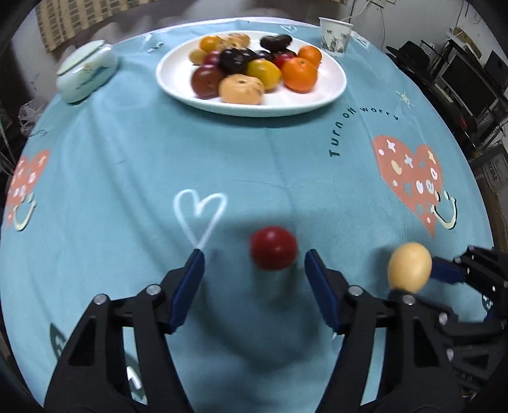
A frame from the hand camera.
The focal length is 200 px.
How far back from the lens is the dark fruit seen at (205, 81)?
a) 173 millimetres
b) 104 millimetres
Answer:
a)
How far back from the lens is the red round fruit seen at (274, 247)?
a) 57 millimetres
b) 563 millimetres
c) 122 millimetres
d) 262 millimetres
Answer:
c)
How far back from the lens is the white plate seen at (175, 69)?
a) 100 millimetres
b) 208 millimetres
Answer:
b)
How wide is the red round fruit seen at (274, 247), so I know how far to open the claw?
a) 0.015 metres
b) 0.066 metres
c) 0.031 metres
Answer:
c)
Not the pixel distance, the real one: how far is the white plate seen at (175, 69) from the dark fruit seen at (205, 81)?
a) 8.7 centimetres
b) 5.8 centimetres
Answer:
a)
